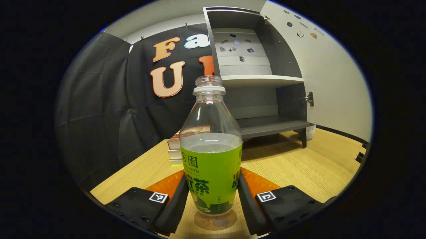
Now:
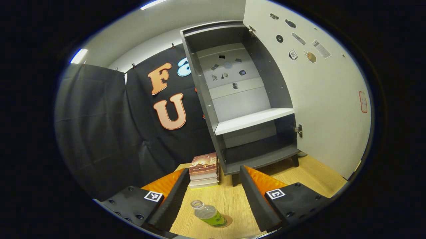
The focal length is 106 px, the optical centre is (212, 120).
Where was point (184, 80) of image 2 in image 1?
[189, 52]
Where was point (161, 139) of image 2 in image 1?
[149, 109]
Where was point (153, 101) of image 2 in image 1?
[151, 67]
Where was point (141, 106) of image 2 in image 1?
[137, 73]
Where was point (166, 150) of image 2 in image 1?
[151, 122]
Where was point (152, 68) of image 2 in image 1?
[160, 40]
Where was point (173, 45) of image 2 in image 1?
[186, 24]
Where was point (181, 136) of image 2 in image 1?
[172, 106]
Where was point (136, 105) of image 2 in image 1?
[133, 71]
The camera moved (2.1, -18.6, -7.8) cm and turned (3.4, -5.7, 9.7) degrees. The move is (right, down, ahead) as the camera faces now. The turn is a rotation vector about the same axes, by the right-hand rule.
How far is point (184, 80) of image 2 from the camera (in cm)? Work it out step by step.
Same point in image 1: (189, 52)
Lens distortion: too large to triangulate
Depth ~ 83.5 cm
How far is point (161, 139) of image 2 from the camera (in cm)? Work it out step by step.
Same point in image 1: (149, 109)
Lens distortion: too large to triangulate
Depth ~ 92.8 cm
